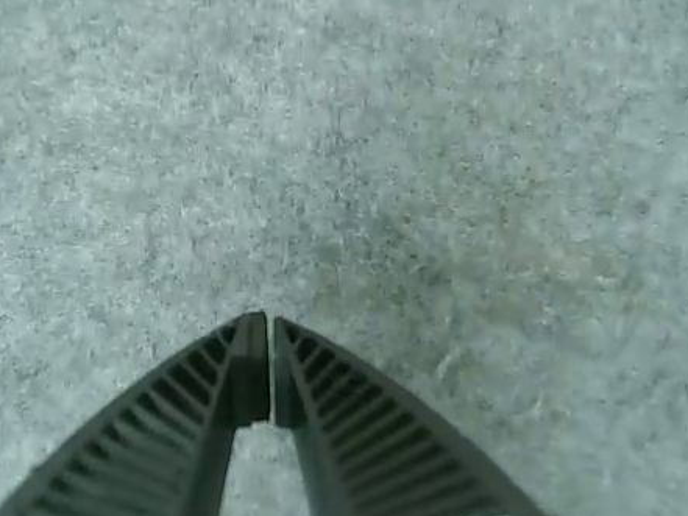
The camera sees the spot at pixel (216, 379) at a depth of 4.6 inches.
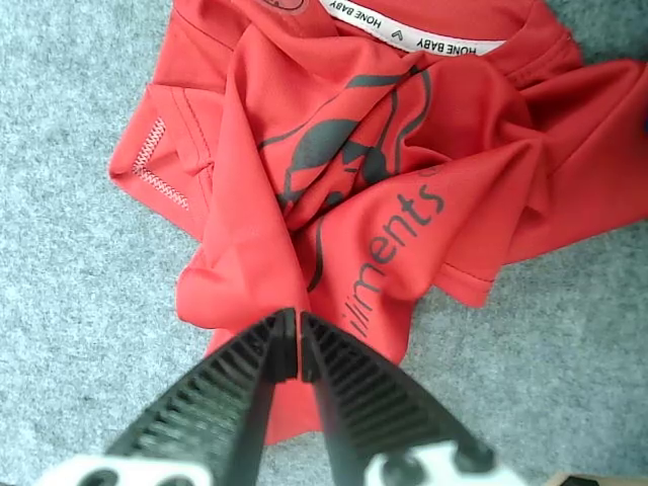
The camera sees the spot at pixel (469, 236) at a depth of 7.3 inches.
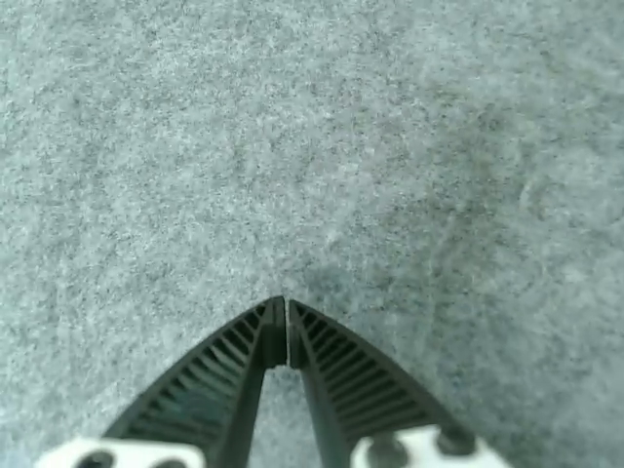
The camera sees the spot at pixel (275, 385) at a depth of 6.0 inches.
